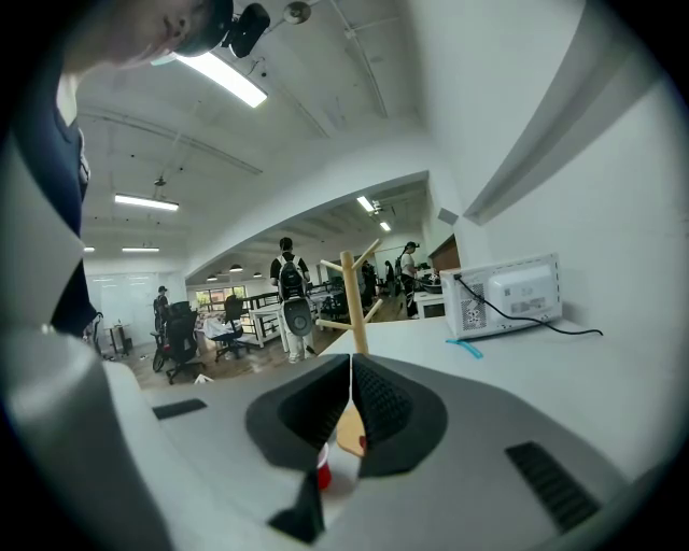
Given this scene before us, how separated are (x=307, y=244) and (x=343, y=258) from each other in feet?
17.452

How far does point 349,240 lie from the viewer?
4962mm

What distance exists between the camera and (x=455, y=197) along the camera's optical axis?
56.87 inches

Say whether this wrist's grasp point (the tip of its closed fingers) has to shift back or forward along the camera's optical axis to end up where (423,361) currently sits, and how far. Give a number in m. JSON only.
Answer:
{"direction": "forward", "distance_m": 0.342}

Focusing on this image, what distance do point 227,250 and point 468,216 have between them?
14.303 feet

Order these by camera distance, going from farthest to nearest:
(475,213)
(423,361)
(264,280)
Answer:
(264,280)
(475,213)
(423,361)

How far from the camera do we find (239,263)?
456.7cm

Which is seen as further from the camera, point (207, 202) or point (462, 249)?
point (207, 202)

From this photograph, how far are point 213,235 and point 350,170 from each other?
148.78 inches

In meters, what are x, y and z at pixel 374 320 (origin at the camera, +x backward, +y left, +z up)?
(-3.705, -0.547, -1.110)

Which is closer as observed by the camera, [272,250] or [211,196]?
[211,196]

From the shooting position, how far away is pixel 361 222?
15.993 feet

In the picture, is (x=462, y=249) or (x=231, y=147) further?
(x=231, y=147)

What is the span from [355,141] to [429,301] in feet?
7.566

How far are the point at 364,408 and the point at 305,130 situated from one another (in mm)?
3130

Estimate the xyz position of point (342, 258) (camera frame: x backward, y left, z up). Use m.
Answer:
(-0.257, 0.013, 0.023)

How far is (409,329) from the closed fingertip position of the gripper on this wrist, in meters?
0.733

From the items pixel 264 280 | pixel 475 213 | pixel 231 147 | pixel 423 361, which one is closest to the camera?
pixel 423 361

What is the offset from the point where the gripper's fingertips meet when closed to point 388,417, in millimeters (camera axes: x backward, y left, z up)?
(41, -26, -21)

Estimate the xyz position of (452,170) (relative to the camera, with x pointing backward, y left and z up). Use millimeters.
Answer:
(-1298, -1017, 1029)

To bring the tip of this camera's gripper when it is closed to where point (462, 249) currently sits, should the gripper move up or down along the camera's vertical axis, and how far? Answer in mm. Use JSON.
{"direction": "up", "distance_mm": 322}

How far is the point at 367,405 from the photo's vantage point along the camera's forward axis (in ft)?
0.272

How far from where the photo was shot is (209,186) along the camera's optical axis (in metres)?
2.613

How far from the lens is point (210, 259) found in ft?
11.194

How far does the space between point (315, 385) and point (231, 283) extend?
5.771 metres

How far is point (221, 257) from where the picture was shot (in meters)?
3.493

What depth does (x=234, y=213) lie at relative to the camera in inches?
116.69
